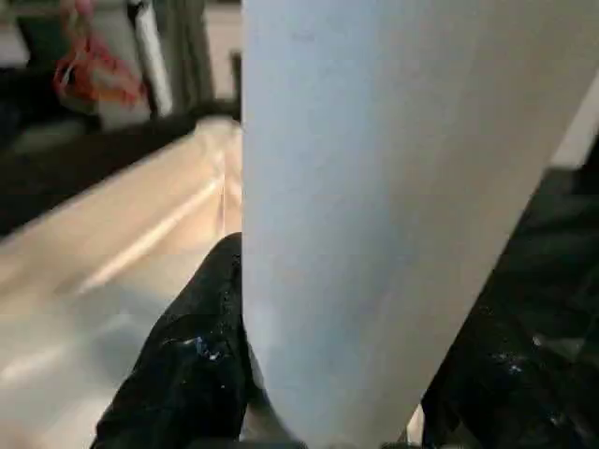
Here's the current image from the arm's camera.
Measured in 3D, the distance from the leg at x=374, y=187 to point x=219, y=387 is 4.4 centimeters.
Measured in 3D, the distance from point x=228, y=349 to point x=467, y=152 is 5.0 centimeters.
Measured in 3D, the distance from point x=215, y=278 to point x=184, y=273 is 19.6 centimeters.
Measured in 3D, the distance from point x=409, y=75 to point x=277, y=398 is 6.3 centimeters.
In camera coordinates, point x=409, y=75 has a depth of 3.9 centimeters.
